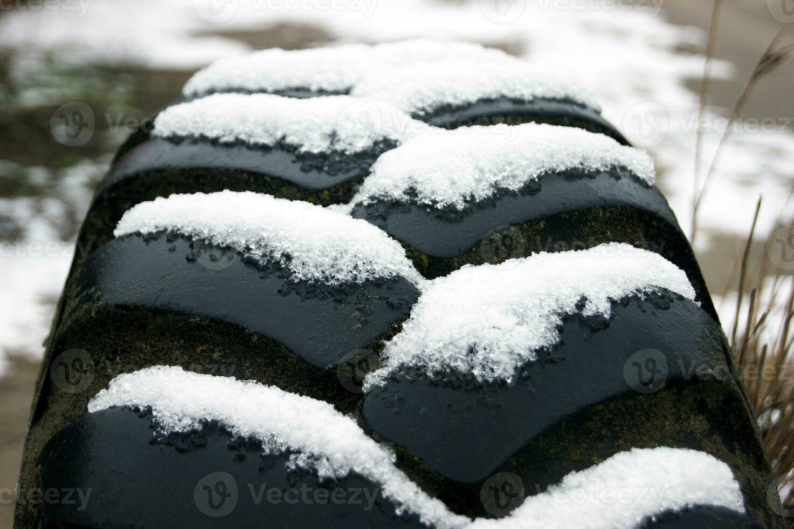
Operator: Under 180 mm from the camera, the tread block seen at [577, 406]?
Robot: No.
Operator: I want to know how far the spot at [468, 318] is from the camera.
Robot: Approx. 447 mm.
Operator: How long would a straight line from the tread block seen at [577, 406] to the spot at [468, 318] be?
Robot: Approx. 60 mm.
